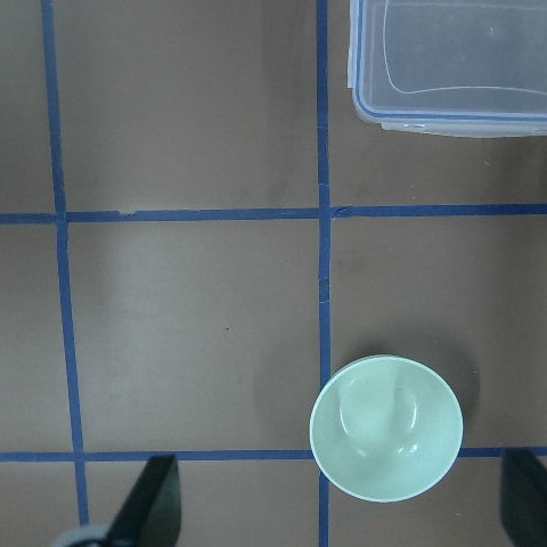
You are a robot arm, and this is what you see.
the green bowl width (real): 133 millimetres
the green bowl z distance from camera: 516 millimetres
